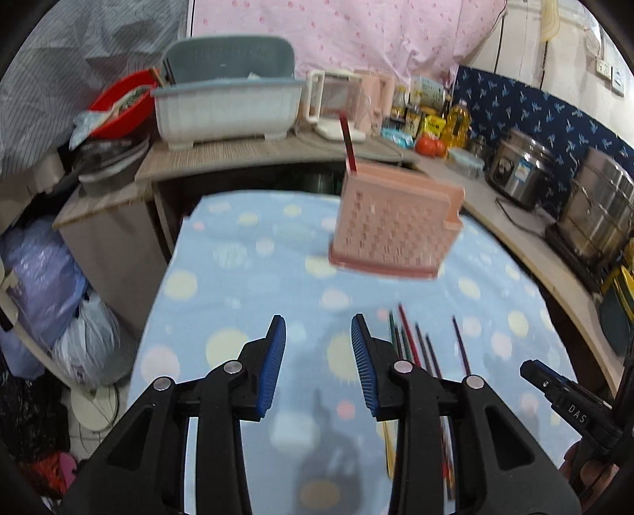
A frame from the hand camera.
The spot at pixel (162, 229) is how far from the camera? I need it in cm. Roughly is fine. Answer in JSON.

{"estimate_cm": 58}

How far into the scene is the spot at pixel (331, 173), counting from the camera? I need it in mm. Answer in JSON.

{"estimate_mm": 773}

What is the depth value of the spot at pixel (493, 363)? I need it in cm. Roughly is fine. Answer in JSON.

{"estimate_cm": 25}

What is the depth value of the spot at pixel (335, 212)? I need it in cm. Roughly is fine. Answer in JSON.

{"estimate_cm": 47}

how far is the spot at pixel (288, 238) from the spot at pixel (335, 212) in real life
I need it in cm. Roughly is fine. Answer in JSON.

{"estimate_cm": 13}

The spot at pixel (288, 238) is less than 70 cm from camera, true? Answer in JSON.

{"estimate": true}

